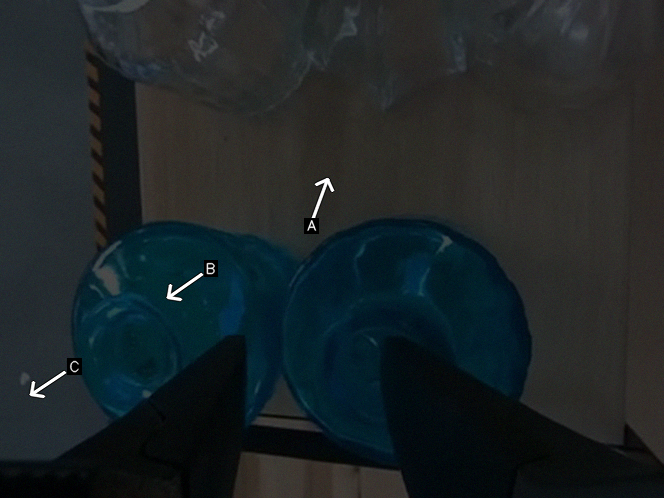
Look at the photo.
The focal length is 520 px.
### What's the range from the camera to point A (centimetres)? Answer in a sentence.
The estimated depth of point A from the camera is 21.4 centimetres.

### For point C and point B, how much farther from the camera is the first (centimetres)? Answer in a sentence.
Subtracting the depth of point B from that of point C gives 130.0 centimetres.

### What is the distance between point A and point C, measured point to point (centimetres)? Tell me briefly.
Straight-line distance, point A to point C: 158.2 centimetres.

